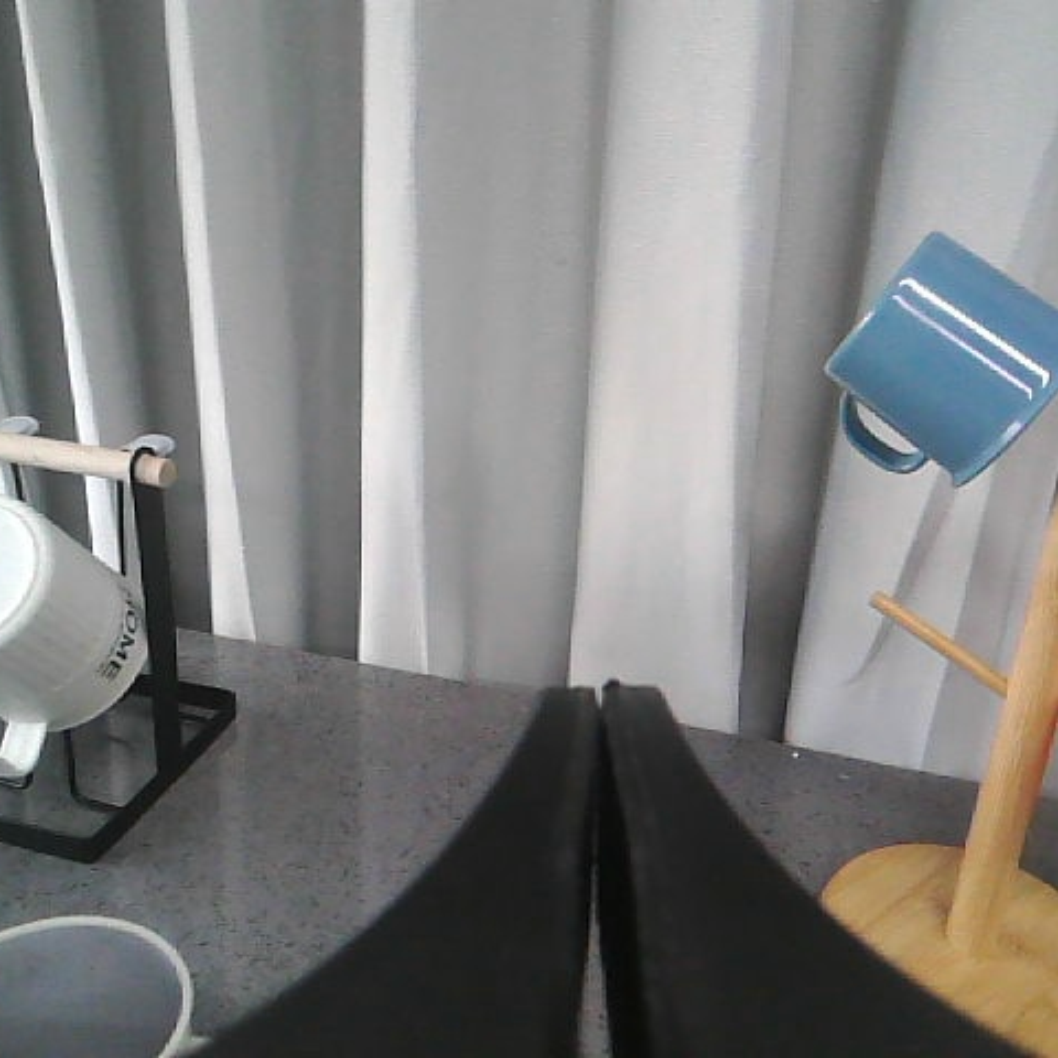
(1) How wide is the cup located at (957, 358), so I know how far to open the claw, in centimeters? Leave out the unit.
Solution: 6.6
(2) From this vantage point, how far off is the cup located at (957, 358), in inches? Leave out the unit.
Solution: 14.7
